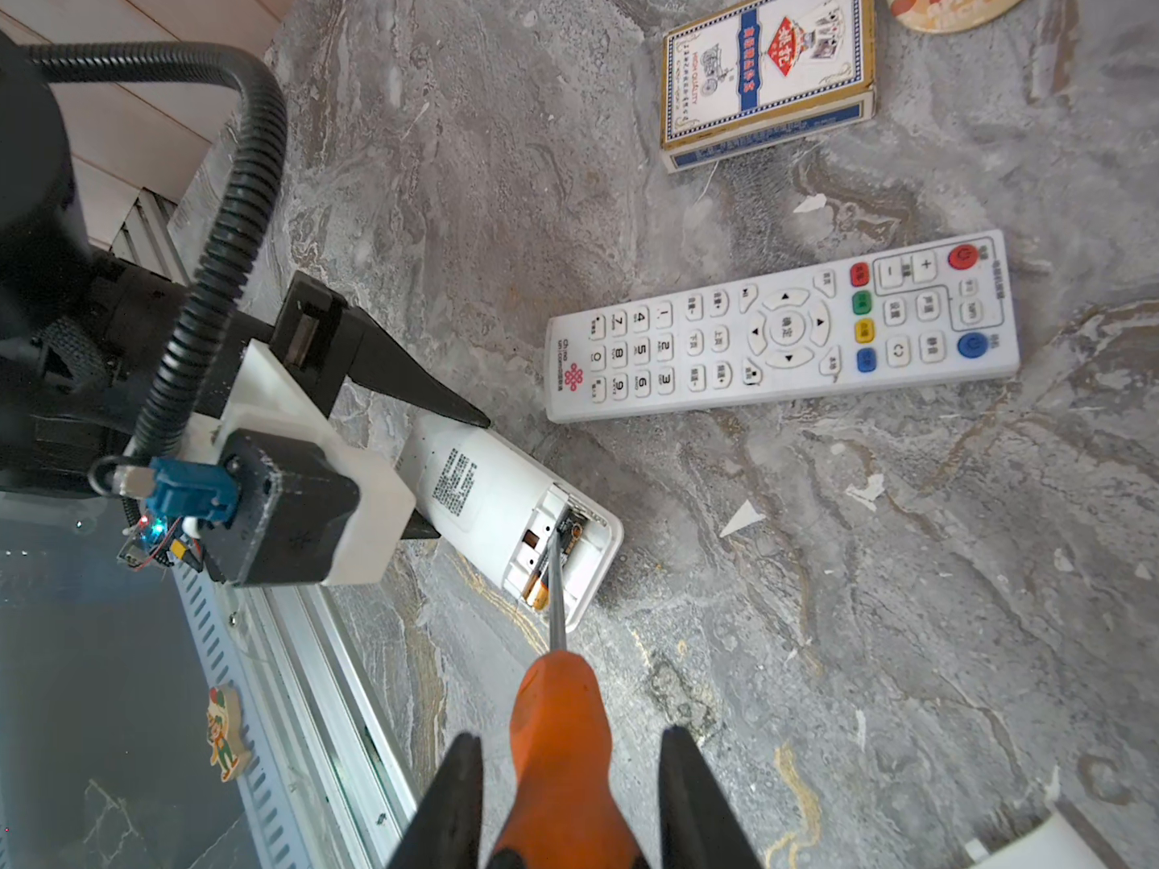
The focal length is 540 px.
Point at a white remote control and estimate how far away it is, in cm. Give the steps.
Pixel: (885, 319)
Opposite edges: (769, 274), (785, 398)
Apparent size = sqrt((785 - 769)**2 + (398 - 274)**2) = 125 px
True size ~ 4.9 cm
Distance = focal length * true size / apparent size = 540 * 4.9 / 125 = 21.2 cm
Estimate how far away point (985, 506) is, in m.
0.193
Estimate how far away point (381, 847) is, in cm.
30.2
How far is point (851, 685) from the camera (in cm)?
20.5
